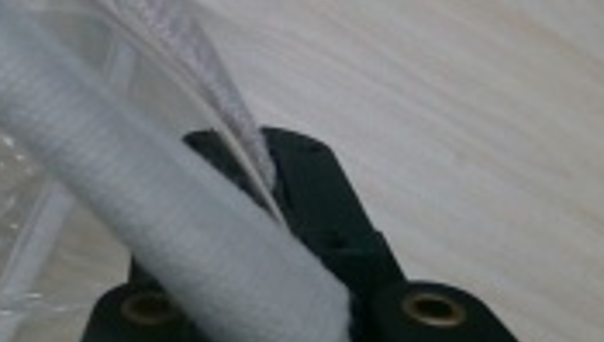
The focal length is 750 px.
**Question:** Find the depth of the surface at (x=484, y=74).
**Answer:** 0.30 m

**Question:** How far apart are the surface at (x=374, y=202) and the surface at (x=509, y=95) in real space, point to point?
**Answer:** 0.07 m

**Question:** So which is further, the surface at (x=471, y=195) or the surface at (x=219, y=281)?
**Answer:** the surface at (x=471, y=195)

